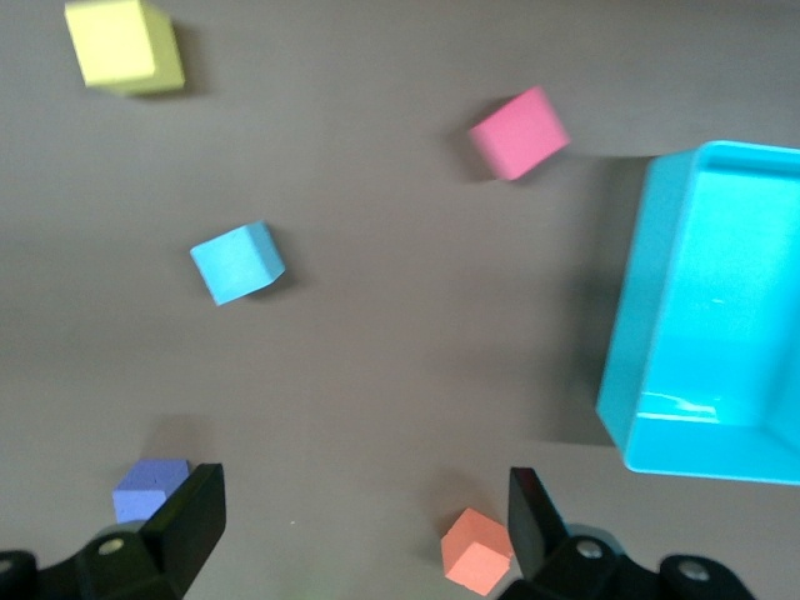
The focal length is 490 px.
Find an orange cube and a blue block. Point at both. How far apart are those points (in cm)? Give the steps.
Orange cube: at (476, 546), depth ≈ 55.5 cm
Blue block: at (151, 480), depth ≈ 55.1 cm
Difference across the image ≈ 38.2 cm
Depth difference = 55.5 - 55.1 = 0.4 cm
Straight-line distance = √(difference across the image² + depth difference²) = √(38.2² + 0.4²) = 38.2 cm
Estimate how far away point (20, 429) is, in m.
0.573
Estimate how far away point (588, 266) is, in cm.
53.0
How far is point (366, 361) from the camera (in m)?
0.557
